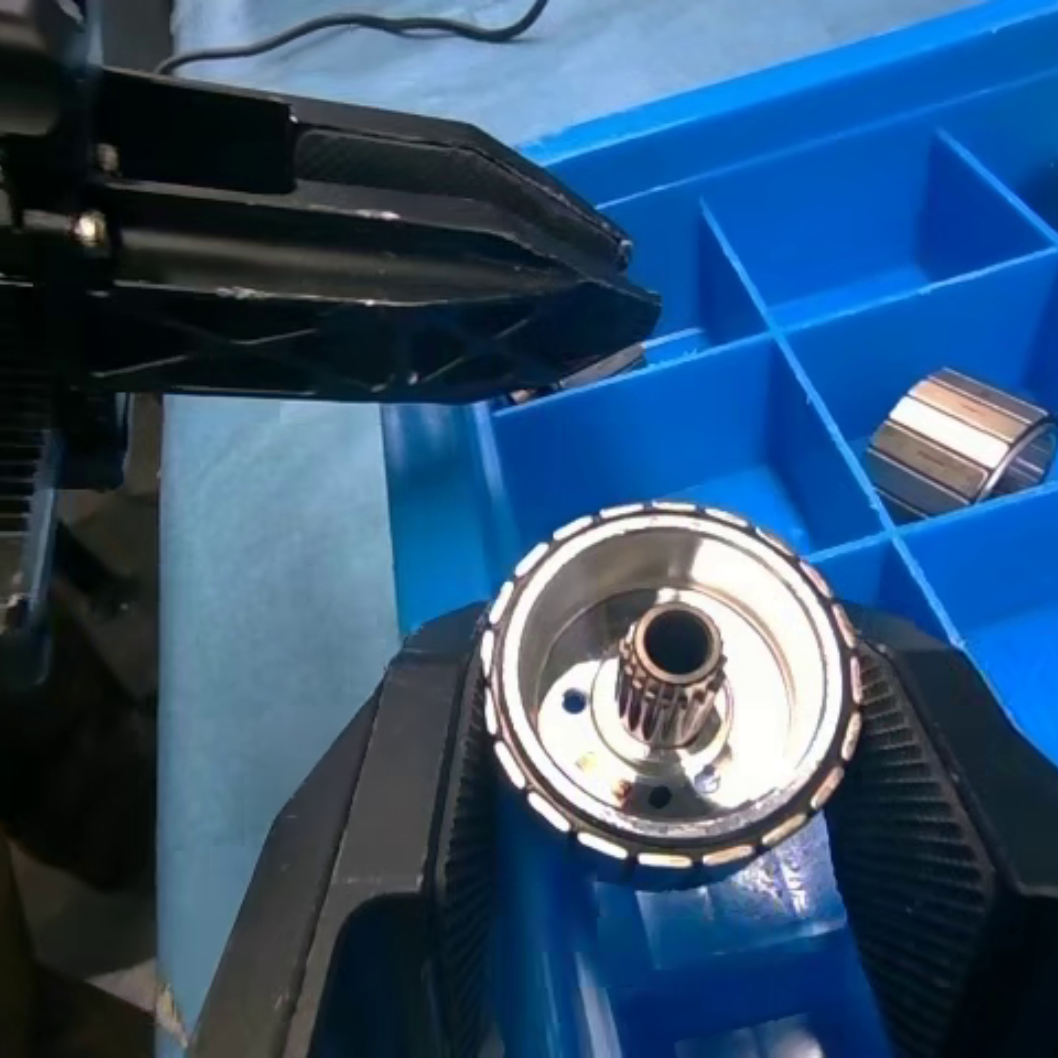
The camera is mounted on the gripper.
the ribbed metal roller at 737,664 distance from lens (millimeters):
84
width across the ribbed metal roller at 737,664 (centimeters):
4
